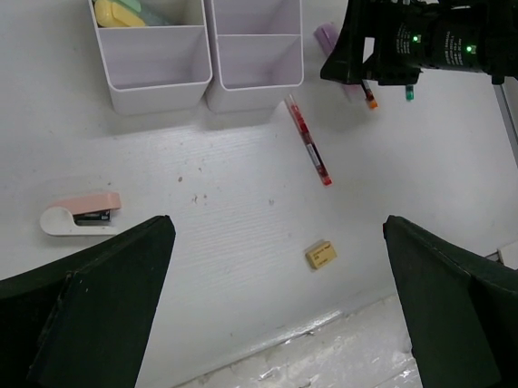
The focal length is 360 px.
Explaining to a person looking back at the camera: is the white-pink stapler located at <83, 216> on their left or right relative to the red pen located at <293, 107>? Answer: right
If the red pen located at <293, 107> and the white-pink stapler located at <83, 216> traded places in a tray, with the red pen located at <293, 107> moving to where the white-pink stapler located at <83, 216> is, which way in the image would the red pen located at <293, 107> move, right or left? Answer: left
